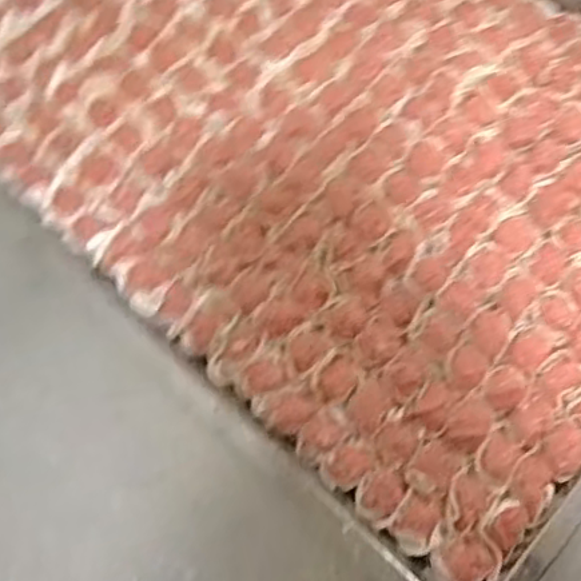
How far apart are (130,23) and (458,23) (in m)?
0.237

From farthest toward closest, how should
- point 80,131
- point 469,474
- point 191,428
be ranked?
point 80,131
point 191,428
point 469,474

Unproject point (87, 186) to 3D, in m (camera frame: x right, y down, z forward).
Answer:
(-0.132, -0.070, 0.572)

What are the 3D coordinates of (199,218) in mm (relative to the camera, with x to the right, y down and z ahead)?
(-57, -48, 550)

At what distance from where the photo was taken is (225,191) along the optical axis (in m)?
0.552

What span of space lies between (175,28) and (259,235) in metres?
0.175

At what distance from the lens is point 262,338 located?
1.710 feet

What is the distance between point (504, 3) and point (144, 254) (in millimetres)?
306

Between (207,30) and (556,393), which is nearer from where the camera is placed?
(556,393)

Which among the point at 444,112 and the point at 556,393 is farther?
the point at 444,112

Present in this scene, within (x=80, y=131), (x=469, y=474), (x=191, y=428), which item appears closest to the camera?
(x=469, y=474)

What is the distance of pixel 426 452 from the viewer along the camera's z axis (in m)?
0.479

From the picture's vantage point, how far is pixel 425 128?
0.540 meters

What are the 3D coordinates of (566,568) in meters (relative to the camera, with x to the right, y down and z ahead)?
(0.165, 0.166, 0.469)

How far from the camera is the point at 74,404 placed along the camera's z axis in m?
0.550

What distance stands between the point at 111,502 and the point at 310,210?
0.726 ft

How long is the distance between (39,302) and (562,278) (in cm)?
33.9

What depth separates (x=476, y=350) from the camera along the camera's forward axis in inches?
19.46

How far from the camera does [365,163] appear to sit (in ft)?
1.775

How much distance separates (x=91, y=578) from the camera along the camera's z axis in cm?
53.0

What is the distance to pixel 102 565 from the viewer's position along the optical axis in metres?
0.530

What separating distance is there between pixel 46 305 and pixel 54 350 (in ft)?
0.099

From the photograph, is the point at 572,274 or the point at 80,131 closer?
the point at 572,274
